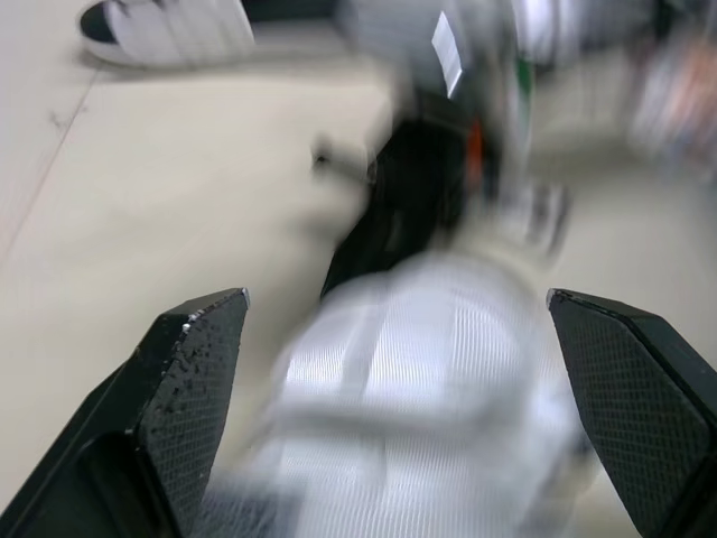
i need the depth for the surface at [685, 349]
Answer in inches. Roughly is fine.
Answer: 3 in
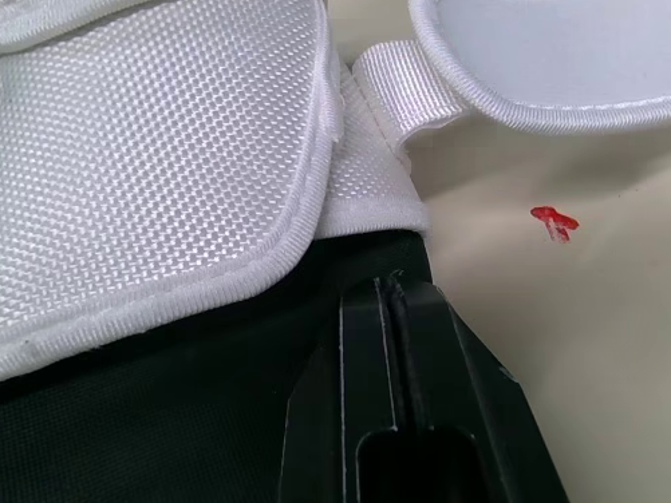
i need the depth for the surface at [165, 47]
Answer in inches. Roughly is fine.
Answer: 4 in
